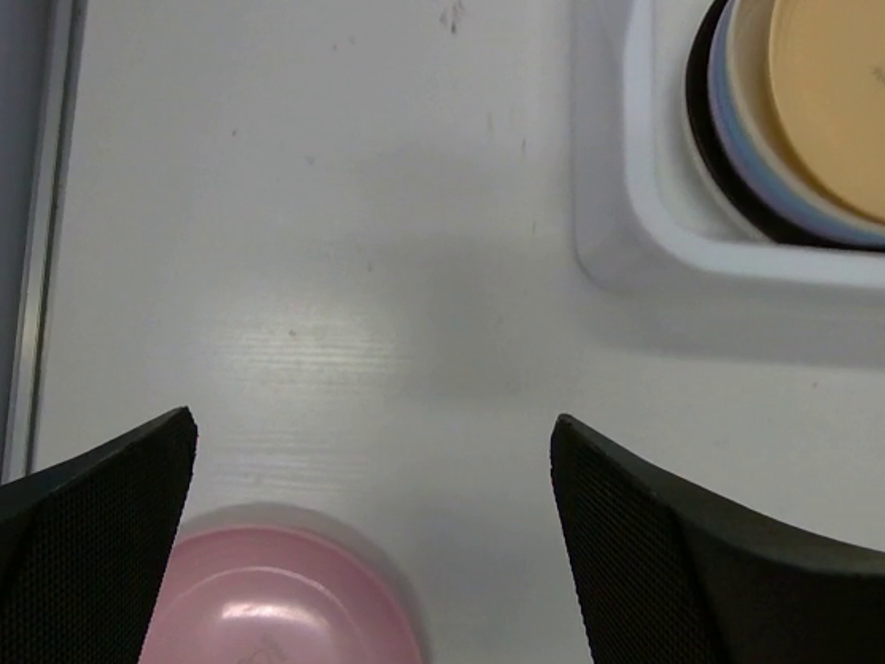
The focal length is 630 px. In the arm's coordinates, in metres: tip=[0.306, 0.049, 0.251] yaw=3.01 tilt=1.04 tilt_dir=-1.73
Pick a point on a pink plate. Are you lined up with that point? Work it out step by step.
Pink plate: pixel (287, 648)
Going straight down, the gripper lands at: (369, 437)
Gap right in the image ≈ -0.047 m
Gap up in the image ≈ -0.126 m
Image right, in the arm's axes = (cos(yaw), sin(yaw)) = (cos(3.01), sin(3.01)) = (-0.991, 0.131)
Image up, in the arm's axes = (-sin(yaw), cos(yaw)) = (-0.131, -0.991)
Move = gap right × image right + gap up × image up = -0.047 × (-0.991, 0.131) + (-0.126) × (-0.131, -0.991) = (0.063, 0.119) m
New position = tip + move = (0.306, 0.049) + (0.063, 0.119) = (0.369, 0.168) m
Distance to move = √(0.063² + 0.119²) = 0.135 m
Lined up (within 0.02 m)? 0.135 ≥ 0.02, so no
